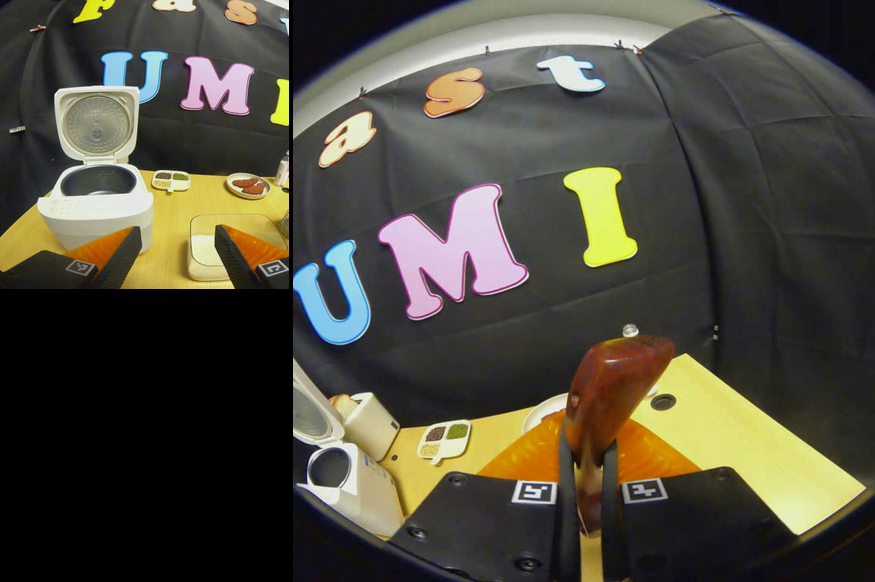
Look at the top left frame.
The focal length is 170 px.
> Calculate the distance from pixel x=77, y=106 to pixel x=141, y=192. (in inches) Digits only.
12.5
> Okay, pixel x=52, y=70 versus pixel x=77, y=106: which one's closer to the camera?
pixel x=77, y=106
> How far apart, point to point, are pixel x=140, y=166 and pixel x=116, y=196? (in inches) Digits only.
23.1
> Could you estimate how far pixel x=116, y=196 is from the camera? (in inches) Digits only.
11.9
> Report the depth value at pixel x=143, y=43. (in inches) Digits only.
28.1
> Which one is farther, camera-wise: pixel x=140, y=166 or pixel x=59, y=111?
pixel x=140, y=166
